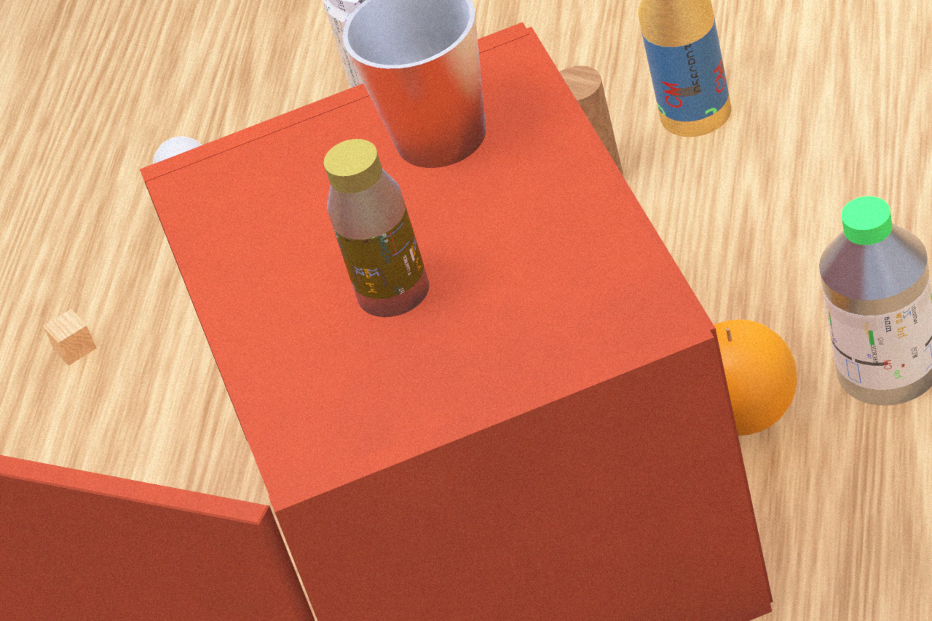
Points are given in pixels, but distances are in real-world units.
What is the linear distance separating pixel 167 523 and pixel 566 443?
0.223 metres

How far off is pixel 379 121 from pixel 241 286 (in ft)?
0.499

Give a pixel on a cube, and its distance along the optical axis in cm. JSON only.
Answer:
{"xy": [70, 337], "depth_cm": 194.2}

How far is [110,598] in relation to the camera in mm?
1599

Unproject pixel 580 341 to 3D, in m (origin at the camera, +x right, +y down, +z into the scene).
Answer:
(0.063, 0.017, 1.524)

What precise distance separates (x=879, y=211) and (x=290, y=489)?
433 millimetres

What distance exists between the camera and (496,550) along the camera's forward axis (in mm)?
1556

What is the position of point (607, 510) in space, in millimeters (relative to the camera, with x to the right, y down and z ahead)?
(80, 113, 1564)

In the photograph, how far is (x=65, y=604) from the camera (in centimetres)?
162.5

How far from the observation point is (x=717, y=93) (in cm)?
196.9

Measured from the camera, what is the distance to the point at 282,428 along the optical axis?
152.4 cm

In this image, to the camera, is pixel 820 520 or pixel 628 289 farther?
pixel 820 520

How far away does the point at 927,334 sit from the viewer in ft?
5.709

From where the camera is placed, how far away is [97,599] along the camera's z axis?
1.606 meters

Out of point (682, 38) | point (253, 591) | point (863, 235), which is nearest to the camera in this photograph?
point (253, 591)

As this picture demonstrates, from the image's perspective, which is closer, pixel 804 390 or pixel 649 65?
pixel 804 390

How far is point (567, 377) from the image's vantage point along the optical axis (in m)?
1.506

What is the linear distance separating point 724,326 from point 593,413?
0.863ft
